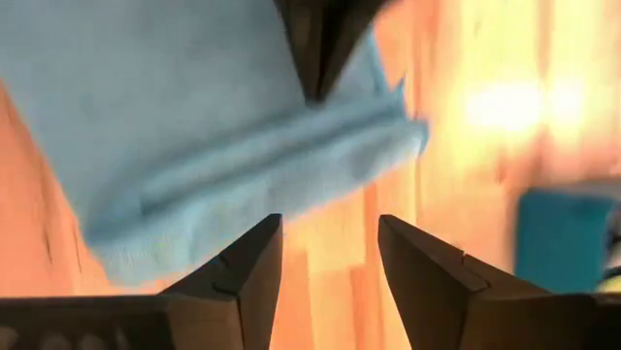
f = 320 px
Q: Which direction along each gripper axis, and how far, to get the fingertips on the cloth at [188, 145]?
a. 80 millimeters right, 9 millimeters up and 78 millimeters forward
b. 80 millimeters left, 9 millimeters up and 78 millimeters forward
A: b
